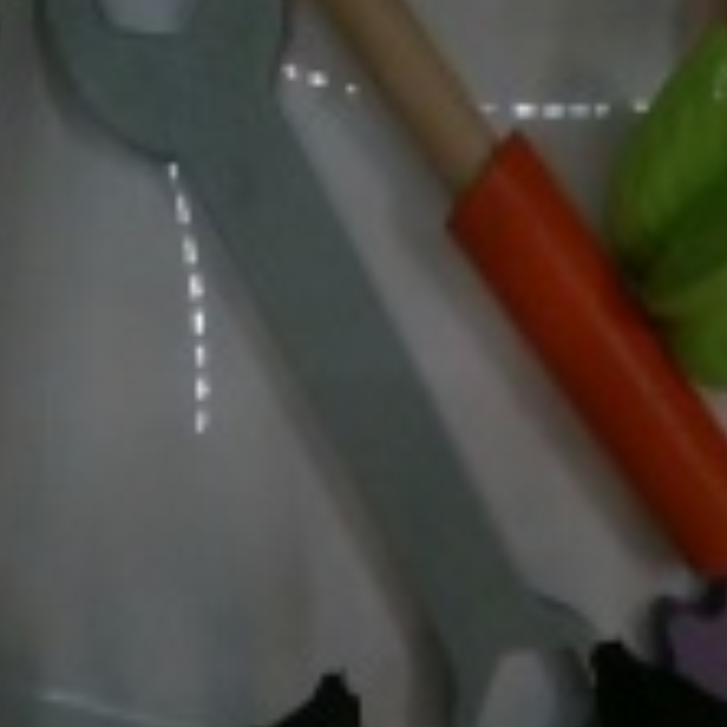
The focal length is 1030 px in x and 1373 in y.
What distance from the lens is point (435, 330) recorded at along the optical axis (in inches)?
8.60

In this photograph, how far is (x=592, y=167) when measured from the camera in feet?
0.707

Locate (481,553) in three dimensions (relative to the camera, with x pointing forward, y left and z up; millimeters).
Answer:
(217, -25, -30)

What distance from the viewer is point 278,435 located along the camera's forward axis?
22.0cm

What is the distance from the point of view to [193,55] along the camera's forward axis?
209 mm

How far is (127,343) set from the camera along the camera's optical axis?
0.218m

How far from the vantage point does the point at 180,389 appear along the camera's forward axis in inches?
8.62

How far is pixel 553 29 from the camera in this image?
0.214m

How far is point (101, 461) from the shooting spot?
22.0 centimetres

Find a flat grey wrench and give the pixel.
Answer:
(324, 330)
